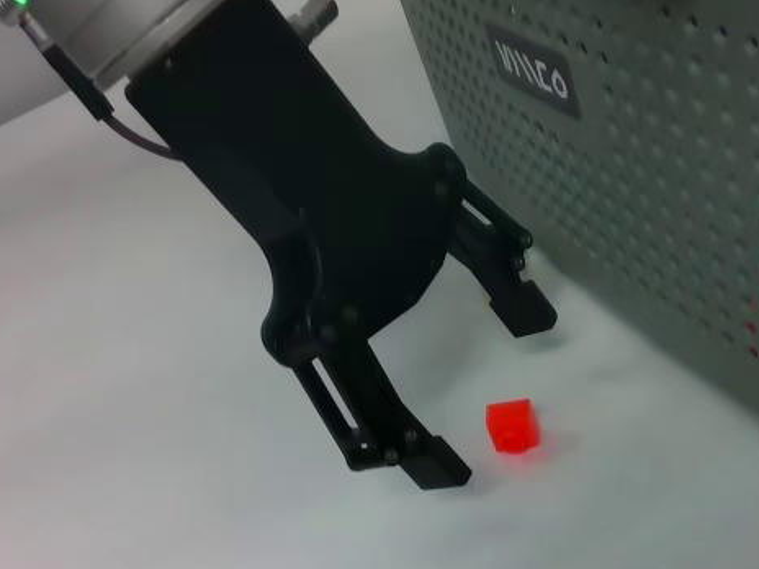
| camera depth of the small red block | 34.3 cm |
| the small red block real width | 1.9 cm |
